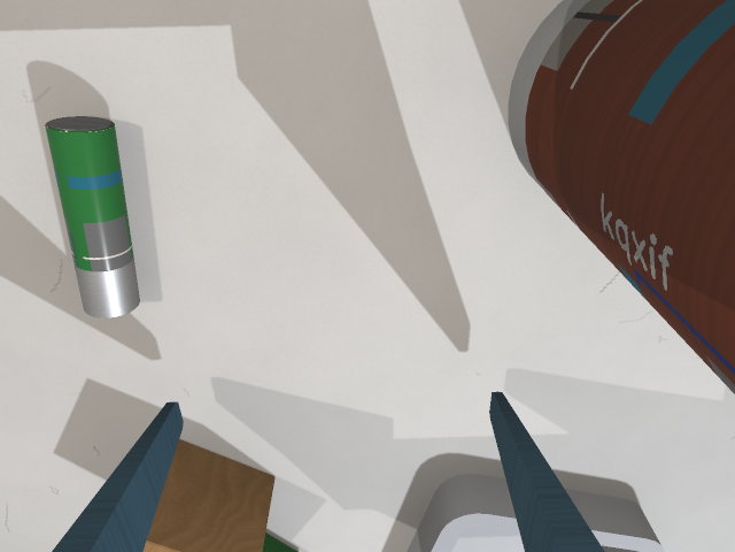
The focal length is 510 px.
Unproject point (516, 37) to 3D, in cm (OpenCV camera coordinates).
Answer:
(3.4, -5.5, 11.6)

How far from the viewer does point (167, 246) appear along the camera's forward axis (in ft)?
0.462

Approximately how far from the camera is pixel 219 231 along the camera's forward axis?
13.9 centimetres

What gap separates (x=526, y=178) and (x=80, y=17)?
11.2 centimetres

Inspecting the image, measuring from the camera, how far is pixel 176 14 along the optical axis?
11.3cm

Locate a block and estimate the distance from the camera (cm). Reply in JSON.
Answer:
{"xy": [210, 505], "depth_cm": 16.4}

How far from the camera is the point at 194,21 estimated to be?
0.374 ft

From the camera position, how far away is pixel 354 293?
0.490 ft

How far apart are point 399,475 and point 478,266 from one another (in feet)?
0.295

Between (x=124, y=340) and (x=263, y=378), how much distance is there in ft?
0.145

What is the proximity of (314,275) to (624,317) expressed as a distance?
0.312 ft

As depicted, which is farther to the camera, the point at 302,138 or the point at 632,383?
the point at 632,383

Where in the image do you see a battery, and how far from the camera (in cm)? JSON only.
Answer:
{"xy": [94, 213], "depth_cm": 12.1}

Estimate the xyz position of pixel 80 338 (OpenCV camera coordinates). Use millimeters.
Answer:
(-88, 19, 156)

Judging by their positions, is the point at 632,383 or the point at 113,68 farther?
the point at 632,383

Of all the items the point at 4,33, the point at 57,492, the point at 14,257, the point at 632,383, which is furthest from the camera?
the point at 57,492

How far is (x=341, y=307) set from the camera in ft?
0.497

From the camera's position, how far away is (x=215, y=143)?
0.127 meters

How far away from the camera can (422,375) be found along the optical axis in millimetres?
165
